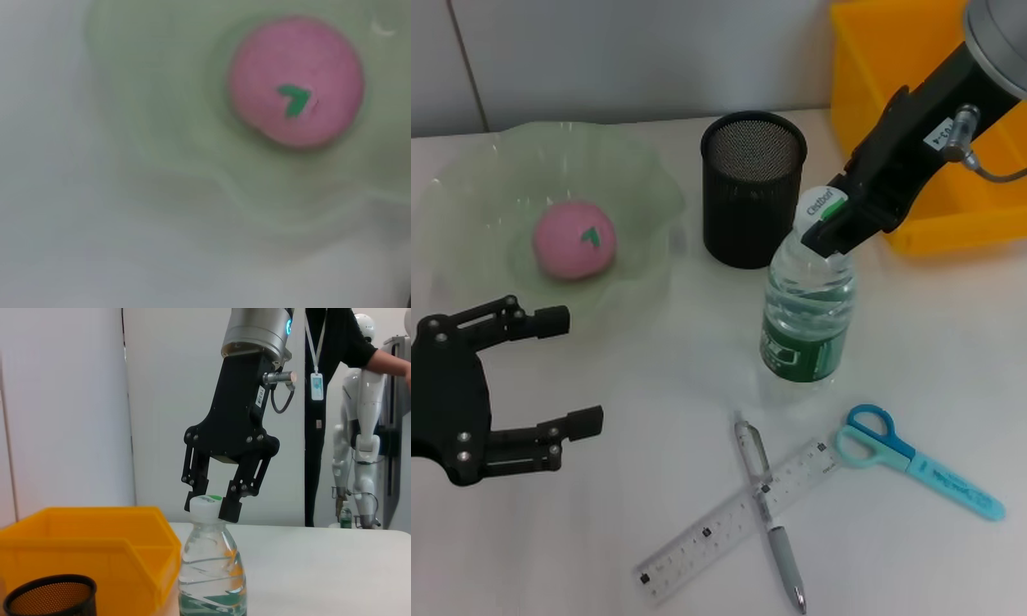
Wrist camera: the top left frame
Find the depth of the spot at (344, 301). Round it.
40 cm.
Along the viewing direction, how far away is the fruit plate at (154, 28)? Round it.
43 cm.
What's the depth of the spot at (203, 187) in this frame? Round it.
42 cm.
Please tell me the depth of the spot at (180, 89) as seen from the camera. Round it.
44 cm.
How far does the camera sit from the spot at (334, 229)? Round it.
41 cm.
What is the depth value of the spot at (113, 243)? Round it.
40 cm.
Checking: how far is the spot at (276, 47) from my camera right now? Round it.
39 cm.
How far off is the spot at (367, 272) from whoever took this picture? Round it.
40 cm.
